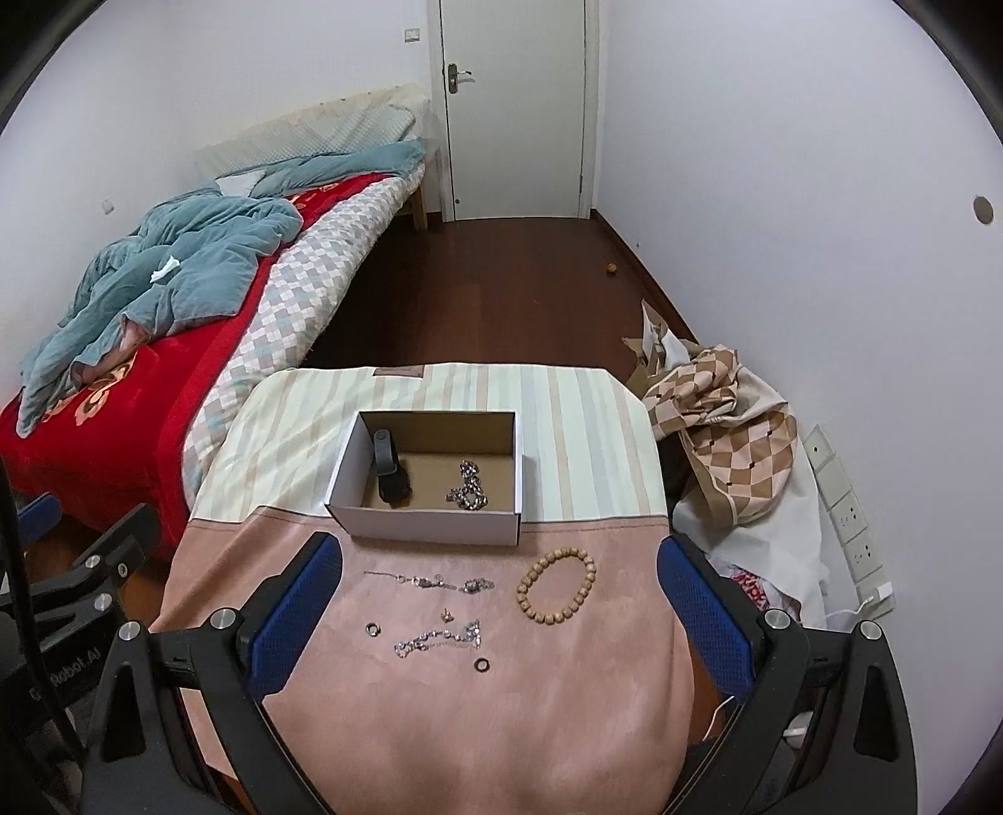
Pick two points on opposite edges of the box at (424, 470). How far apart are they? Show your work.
Physical size ≈ 13.8 cm
Endpoints: (423, 542), (426, 411)
Size in the image = √((426 − 423)² + (542 − 411)²) = 131 px
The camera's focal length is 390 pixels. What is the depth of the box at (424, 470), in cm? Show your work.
Distance from the camera = focal length × physical size ÷ size in the image = 390 × 13.8 ÷ 131 = 41.1 cm
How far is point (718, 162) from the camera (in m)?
0.822
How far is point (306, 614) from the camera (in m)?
0.080
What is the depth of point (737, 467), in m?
0.701
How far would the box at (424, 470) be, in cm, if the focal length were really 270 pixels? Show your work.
Distance from the camera = focal length × physical size ÷ size in the image = 270 × 13.8 ÷ 131 = 28.4 cm
